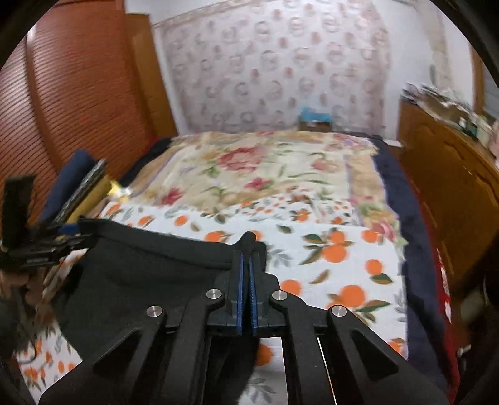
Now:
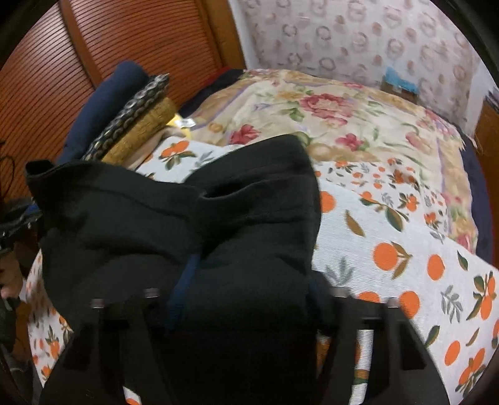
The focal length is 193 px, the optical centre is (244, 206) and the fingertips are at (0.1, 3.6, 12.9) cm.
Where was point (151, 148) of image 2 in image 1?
[99, 209]
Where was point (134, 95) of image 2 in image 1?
[86, 174]
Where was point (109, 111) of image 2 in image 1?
[72, 185]
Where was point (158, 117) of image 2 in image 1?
[101, 189]
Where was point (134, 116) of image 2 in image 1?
[87, 189]
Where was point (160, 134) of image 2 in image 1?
[104, 201]
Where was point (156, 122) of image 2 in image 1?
[100, 193]
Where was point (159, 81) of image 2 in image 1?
[100, 165]
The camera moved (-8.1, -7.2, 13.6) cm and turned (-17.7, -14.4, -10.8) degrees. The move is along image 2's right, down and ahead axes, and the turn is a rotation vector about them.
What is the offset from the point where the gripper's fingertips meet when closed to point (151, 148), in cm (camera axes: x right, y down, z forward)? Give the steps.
Match in image 1: (99, 209)
Lens distortion: too large to triangulate
Depth ≈ 24.8 cm
Right of the camera ≈ -13.6 cm
Down from the camera ≈ -8.6 cm
Offset = (right, down, depth) - fingertips = (-13.6, -8.6, 24.8) - (0.1, 3.6, 12.9) = (-13.7, -12.2, 11.9) cm
Between the fingers? no
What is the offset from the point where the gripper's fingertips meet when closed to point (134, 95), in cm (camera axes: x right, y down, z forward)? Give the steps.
Match in image 1: (86, 174)
Lens distortion: too large to triangulate
Depth ≈ 20.1 cm
Right of the camera ≈ -15.2 cm
Down from the camera ≈ -15.5 cm
Offset = (right, down, depth) - fingertips = (-15.2, -15.5, 20.1) - (0.1, 3.6, 12.9) = (-15.3, -19.1, 7.2) cm
Between the fingers? no
